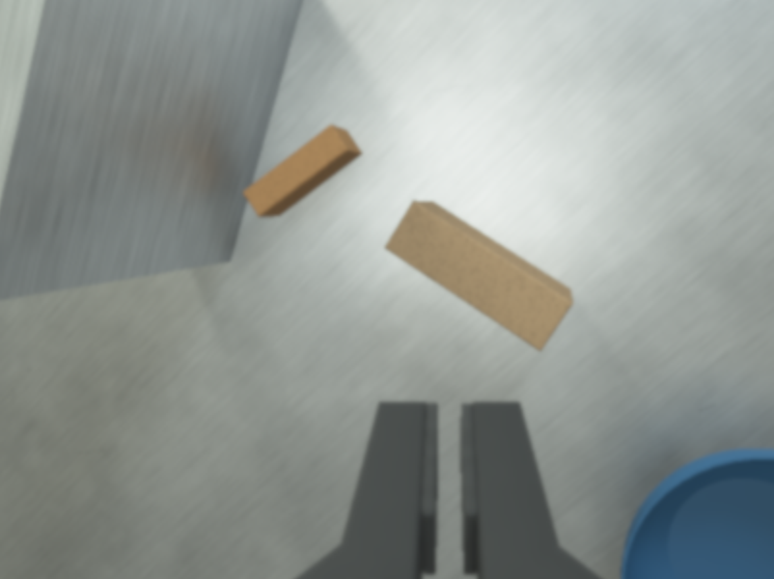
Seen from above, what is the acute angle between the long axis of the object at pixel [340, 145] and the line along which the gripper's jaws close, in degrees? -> 34 degrees
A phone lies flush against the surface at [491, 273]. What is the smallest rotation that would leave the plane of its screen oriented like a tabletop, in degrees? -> 0 degrees
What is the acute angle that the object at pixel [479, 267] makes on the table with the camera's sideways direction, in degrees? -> 32 degrees
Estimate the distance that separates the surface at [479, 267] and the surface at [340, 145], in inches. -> 4 inches
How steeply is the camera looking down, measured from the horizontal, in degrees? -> 72 degrees
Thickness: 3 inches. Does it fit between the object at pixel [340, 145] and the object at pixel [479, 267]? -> No
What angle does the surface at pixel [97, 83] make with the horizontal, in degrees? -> 90 degrees
